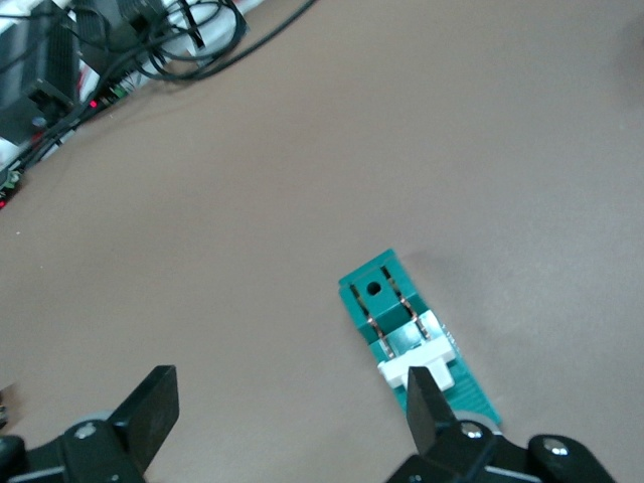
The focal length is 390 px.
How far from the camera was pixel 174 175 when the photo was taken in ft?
1.362

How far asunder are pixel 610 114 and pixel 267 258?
0.268 m

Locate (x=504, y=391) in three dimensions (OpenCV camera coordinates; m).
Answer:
(0.104, 0.084, 0.223)

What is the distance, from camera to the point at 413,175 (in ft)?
0.991

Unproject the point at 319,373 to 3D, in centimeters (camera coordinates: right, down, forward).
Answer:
(-0.4, 8.9, 27.1)

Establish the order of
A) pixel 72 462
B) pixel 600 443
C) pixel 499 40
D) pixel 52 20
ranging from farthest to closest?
pixel 52 20, pixel 499 40, pixel 600 443, pixel 72 462

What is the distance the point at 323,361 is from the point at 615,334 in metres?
0.175

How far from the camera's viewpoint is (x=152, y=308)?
1.167 ft

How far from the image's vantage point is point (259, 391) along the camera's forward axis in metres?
0.283

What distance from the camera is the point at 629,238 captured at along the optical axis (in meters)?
0.228

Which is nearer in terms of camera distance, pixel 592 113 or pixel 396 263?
pixel 396 263

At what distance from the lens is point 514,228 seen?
0.840 ft

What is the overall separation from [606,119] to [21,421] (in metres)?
0.548

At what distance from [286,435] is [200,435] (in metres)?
0.071

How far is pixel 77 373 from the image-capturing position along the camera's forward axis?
36.1 cm

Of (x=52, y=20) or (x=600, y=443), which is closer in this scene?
(x=600, y=443)

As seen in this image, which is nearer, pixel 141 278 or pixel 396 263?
pixel 396 263

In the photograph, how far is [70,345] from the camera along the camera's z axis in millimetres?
378

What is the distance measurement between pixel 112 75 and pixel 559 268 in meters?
0.560

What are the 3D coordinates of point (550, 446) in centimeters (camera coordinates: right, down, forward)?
(5.6, 5.0, 9.6)

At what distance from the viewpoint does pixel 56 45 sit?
1.850 ft

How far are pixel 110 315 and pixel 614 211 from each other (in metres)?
0.417

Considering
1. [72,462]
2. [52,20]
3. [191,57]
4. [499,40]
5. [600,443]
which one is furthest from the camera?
[52,20]
